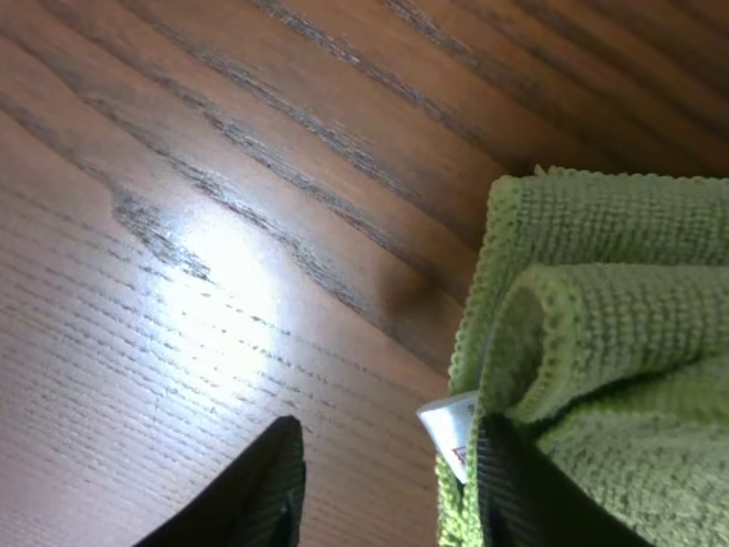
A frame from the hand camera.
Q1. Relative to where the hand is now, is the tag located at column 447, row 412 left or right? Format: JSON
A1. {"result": "right"}

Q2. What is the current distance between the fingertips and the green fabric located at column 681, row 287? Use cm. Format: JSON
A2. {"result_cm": 6.1}

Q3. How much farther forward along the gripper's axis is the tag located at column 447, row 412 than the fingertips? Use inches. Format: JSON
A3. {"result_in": 0.3}

